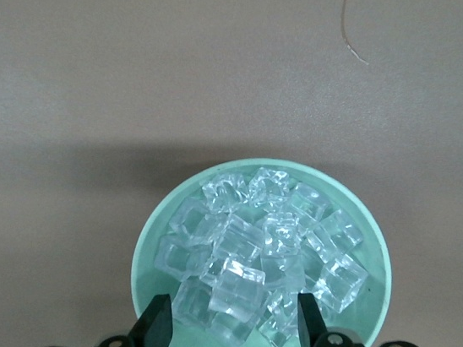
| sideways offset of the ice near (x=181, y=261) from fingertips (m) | 0.032 to the left |
